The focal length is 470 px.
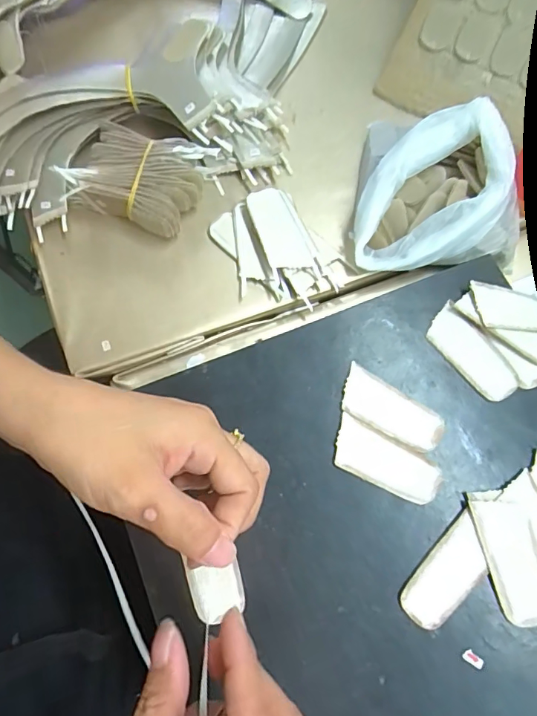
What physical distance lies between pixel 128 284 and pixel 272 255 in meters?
0.112

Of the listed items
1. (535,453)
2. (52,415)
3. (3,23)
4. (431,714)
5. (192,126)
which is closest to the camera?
(52,415)

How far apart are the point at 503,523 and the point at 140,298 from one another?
288 millimetres

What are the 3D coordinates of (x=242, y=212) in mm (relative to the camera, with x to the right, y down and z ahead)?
(-20, -113, 363)

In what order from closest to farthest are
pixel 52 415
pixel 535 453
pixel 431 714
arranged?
1. pixel 52 415
2. pixel 431 714
3. pixel 535 453

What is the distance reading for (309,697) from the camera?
264 mm

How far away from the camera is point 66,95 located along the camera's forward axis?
354mm

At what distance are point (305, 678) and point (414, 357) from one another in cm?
20.6

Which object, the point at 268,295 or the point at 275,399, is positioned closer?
the point at 275,399

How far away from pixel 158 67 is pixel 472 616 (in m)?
0.436

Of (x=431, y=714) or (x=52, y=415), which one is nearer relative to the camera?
(x=52, y=415)

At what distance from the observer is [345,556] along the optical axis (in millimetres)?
287

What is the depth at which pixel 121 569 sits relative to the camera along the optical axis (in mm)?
316

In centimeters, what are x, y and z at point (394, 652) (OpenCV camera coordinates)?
(7.3, 17.1, 27.2)

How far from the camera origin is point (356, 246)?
345 millimetres

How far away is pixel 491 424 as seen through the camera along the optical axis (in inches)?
12.08

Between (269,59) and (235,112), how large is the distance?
91mm

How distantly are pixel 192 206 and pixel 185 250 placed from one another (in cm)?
3.7

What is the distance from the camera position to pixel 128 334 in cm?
34.3

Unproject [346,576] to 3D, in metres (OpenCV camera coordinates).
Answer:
(0.047, 0.132, 0.284)

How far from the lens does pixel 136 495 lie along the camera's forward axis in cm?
19.4

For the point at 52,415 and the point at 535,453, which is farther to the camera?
the point at 535,453

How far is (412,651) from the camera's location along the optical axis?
0.272m
